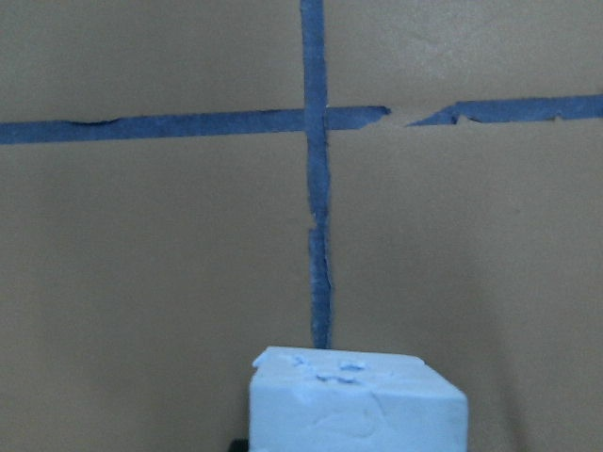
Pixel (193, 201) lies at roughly 190 mm from the camera.
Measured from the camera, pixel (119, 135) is 194 mm away.
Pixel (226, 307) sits 184 mm from the camera.
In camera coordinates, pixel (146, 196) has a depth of 191 mm.
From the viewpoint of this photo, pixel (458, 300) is 180 mm away.
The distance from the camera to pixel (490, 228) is 183 mm.
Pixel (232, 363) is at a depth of 182 mm.
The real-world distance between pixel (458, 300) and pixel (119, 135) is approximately 163 mm.
